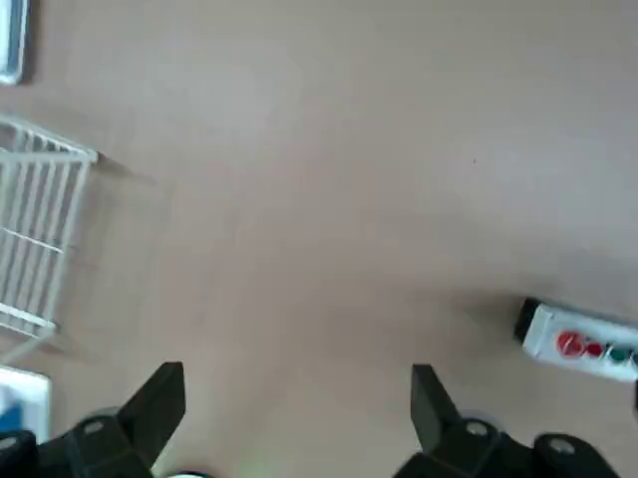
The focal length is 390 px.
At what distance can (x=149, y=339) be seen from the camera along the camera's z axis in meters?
0.63

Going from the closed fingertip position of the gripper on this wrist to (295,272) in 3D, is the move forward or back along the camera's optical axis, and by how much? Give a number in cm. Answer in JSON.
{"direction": "forward", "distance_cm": 43.9}

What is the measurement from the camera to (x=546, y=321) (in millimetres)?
530

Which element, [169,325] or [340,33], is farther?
[169,325]

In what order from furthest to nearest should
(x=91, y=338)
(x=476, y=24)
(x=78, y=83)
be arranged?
(x=91, y=338) → (x=78, y=83) → (x=476, y=24)

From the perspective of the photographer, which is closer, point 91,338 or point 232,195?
point 232,195

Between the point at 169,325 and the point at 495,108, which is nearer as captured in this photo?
the point at 495,108

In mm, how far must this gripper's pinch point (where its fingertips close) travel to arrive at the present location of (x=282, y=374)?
509

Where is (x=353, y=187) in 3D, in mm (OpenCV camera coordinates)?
(47, -83, 563)

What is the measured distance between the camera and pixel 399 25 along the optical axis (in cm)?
51.3

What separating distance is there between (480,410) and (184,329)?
50.4 centimetres

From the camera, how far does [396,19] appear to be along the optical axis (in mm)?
512

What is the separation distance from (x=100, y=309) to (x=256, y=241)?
0.932ft

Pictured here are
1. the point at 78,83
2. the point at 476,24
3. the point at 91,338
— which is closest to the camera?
the point at 476,24

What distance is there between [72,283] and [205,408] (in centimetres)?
30.0

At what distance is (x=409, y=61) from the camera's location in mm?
522

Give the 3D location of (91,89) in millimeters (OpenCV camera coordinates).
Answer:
(-327, -222, 546)

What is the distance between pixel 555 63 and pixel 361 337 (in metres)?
0.48

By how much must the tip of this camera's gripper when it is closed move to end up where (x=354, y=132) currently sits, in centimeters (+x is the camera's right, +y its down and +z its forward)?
(5.6, -20.9, 39.0)

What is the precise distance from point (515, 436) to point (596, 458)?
677 mm

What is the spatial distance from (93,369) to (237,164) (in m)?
0.43

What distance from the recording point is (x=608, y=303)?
0.59m

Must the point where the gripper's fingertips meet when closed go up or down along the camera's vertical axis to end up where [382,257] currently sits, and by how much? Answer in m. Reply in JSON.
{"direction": "up", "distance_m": 0.031}

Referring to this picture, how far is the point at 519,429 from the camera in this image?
641 millimetres

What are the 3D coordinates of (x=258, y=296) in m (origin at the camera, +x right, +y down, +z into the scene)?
(-0.097, 0.081, 0.606)

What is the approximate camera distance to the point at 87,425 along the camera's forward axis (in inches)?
3.79

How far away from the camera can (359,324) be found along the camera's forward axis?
61.0 centimetres
